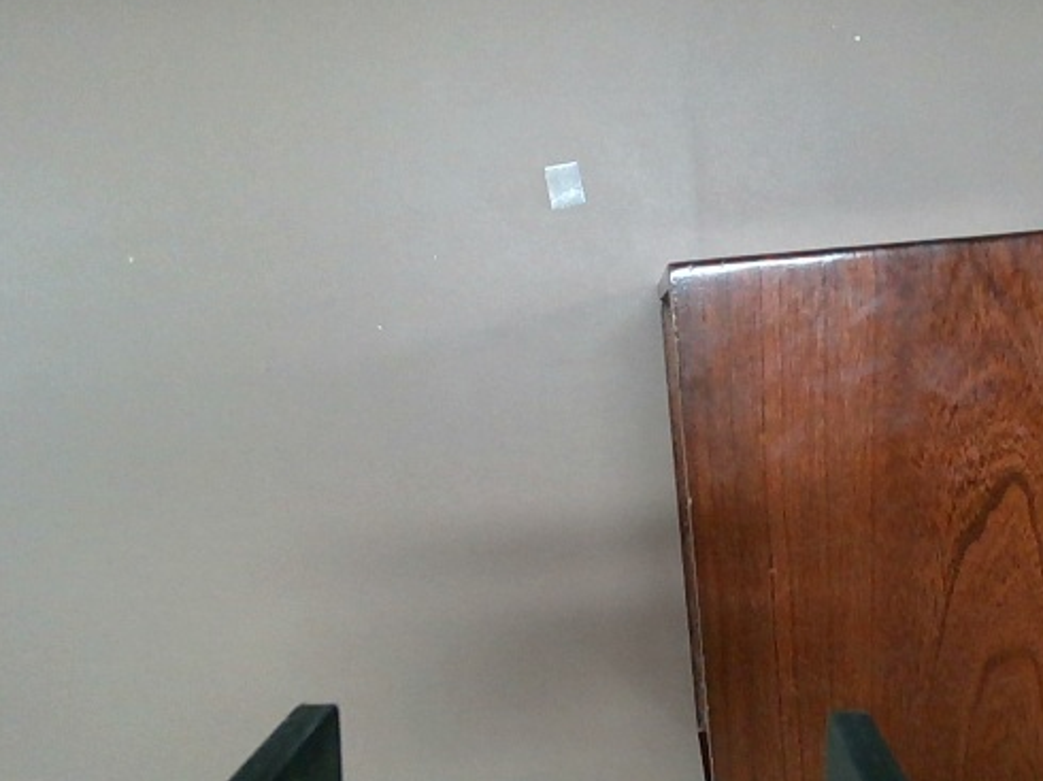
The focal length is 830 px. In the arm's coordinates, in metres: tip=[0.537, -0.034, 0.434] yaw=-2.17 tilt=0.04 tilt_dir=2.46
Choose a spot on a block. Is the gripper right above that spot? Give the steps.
Block: at (944, 441)
Going straight down, the gripper lands at: (625, 423)
Error right in the image ≈ 0.156 m
Error up in the image ≈ 0.018 m, after correcting for the viewing angle (in raw pixels, the point is below the landing spot)
Image right, in the arm's axes = (cos(yaw), sin(yaw)) = (cos(-2.17), sin(-2.17)) = (-0.564, -0.826)
Image up, in the arm's axes = (-sin(yaw), cos(yaw)) = (0.826, -0.564)
Move = error right × image right + error up × image up = 0.156 × (-0.564, -0.826) + 0.018 × (0.826, -0.564) = (-0.073, -0.139) m
Goal = tip + move = (0.537, -0.034) + (-0.073, -0.139) = (0.464, -0.173) m
Distance to move = √((-0.073)² + (-0.139)²) = 0.157 m
Lined up (within 0.02 m)? 0.157 ≥ 0.02, so no
